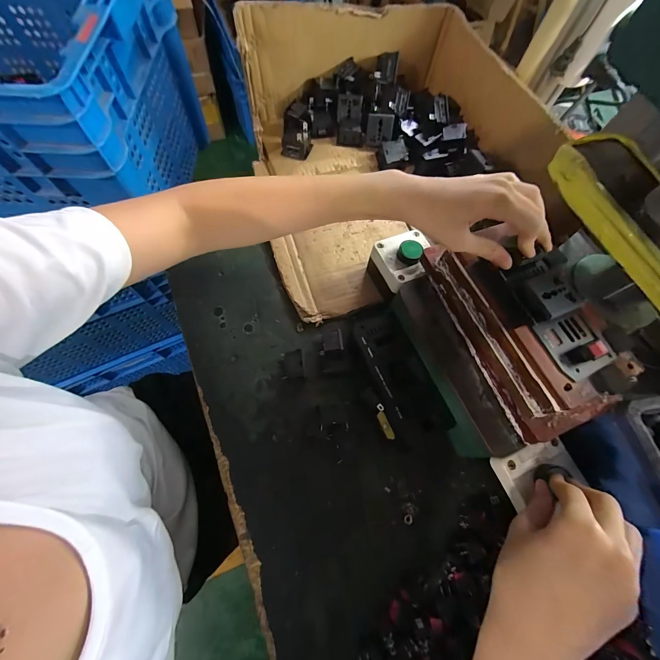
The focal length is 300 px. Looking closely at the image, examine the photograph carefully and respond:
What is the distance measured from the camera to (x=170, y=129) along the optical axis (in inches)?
20.82

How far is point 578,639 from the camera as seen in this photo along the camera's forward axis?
0.179 meters

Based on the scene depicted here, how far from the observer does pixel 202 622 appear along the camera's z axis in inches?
31.29

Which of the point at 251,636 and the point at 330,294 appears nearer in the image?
the point at 330,294

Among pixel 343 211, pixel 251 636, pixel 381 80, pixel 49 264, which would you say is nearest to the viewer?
pixel 49 264

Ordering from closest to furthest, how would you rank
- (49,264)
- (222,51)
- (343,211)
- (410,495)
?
(49,264)
(343,211)
(410,495)
(222,51)

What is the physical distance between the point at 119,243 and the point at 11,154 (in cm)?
26.7

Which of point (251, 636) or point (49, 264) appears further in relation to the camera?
point (251, 636)

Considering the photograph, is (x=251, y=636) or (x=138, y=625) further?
(x=251, y=636)

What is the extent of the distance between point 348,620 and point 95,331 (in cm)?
69.8

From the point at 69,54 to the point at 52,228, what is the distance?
0.237 meters

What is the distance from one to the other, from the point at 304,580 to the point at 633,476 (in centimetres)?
31.6

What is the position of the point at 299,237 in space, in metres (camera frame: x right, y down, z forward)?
(-0.043, -0.130, 0.421)

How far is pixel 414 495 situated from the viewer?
1.033ft

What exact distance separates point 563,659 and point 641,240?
25.1cm

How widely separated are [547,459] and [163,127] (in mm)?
705

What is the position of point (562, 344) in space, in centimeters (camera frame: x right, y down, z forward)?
(20.2, 1.2, 26.0)

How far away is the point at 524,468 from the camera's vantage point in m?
0.278

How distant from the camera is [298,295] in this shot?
385 millimetres

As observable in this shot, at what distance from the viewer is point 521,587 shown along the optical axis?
7.70 inches

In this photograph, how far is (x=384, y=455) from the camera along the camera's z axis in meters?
0.327

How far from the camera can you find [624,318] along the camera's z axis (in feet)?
1.127

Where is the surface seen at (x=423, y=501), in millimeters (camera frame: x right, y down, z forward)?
(97, 178, 313)
